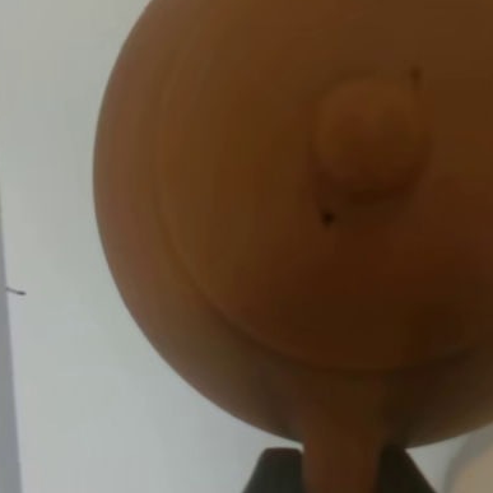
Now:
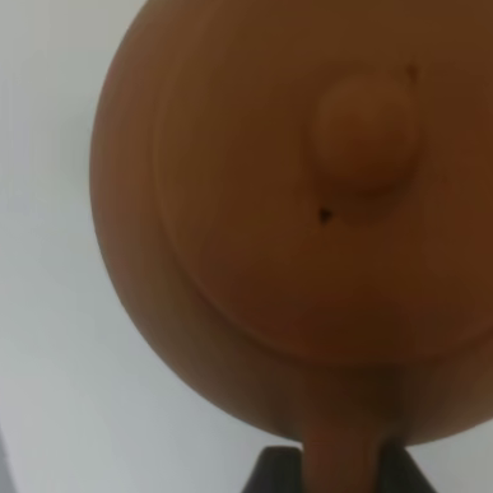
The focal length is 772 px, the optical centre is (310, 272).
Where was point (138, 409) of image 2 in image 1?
[145, 469]
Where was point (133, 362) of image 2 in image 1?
[148, 432]
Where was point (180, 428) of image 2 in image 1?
[176, 491]
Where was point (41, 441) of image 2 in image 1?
[63, 476]
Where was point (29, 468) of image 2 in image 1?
out of view
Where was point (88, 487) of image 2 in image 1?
out of view
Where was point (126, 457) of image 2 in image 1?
out of view
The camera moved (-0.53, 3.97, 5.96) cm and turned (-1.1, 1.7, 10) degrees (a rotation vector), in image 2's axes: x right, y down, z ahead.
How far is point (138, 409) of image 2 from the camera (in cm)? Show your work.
Same point in image 1: (145, 469)
Lens distortion: small
Without the rotation = (145, 469) rotated by (1.1, -1.7, -10) degrees = (157, 482)
Disparity in y = 482 - 409 = 73 px
Pixels from centre = 482 - 272 = 210 px
Depth = (focal length * move down - pixels from centre * move ahead) / disparity = (772 * 3.97 - 210 * 5.96) / 73 = (3064.84 - 1251.6) / 73 = 1813.24 / 73 = 24.8 cm
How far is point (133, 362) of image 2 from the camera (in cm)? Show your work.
Same point in image 1: (148, 432)
Lens distortion: small
Without the rotation = (148, 432) rotated by (1.1, -1.7, -10) degrees = (154, 445)
Disparity in y = 445 - 362 = 83 px
Pixels from centre = 445 - 272 = 173 px
Depth = (focal length * move down - pixels from centre * move ahead) / disparity = (772 * 3.97 - 173 * 5.96) / 83 = (3064.84 - 1031.08) / 83 = 2033.76 / 83 = 24.5 cm
